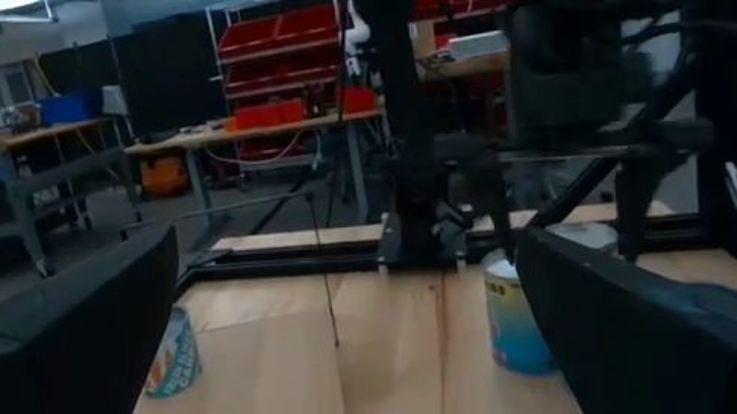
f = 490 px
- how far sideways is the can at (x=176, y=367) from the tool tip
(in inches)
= left by 5.4
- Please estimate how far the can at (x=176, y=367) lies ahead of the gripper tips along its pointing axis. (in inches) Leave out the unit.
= 10.0
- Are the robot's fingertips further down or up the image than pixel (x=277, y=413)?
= up
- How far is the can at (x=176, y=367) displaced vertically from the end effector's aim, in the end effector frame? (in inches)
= down by 10.3
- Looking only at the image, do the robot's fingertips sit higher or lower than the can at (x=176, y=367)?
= higher
